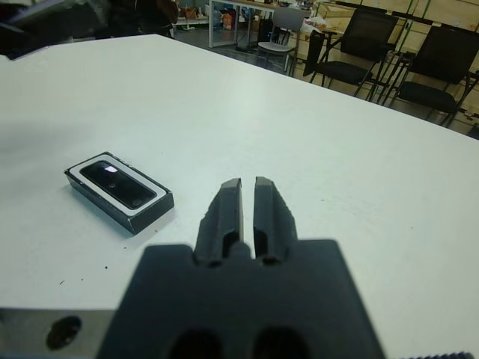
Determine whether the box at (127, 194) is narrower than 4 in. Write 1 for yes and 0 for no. 1
